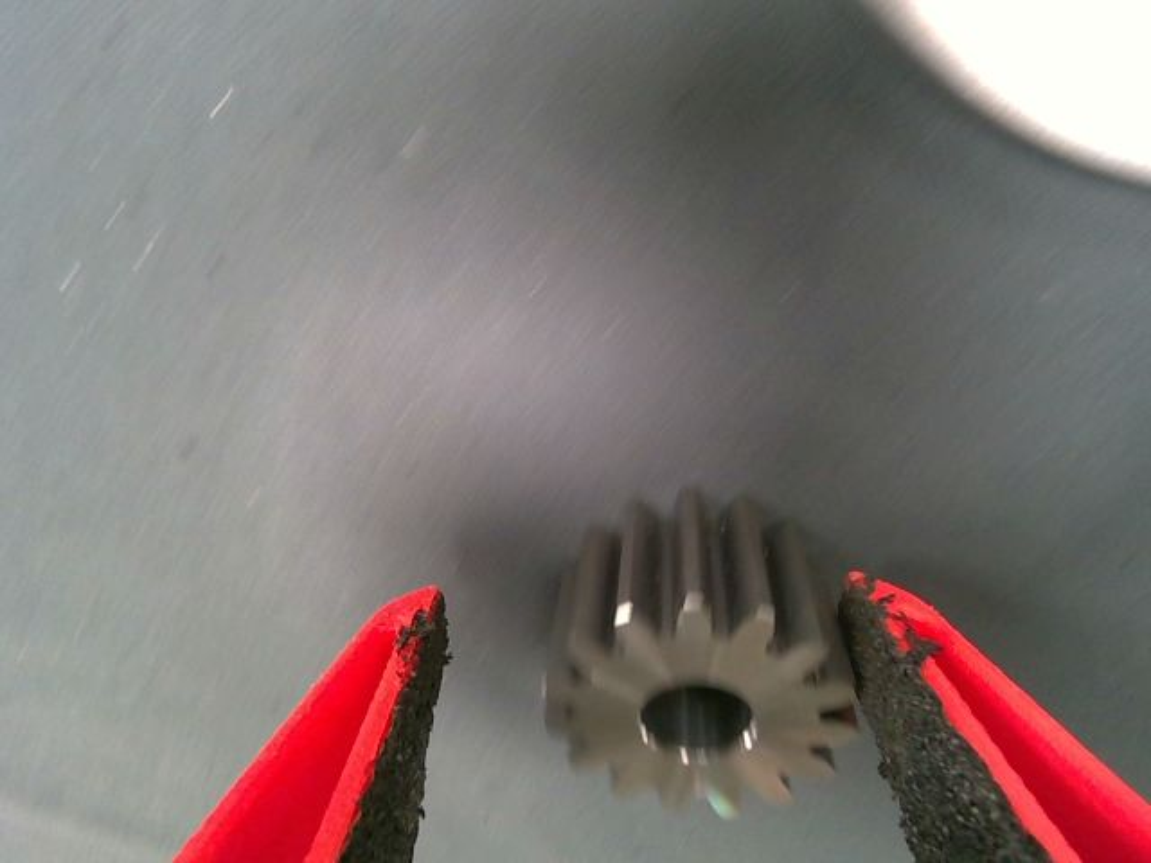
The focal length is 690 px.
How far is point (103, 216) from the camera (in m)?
0.089
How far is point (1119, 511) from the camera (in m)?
0.094
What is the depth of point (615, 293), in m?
0.087
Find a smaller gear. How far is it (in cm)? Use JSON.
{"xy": [693, 691], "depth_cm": 9.3}
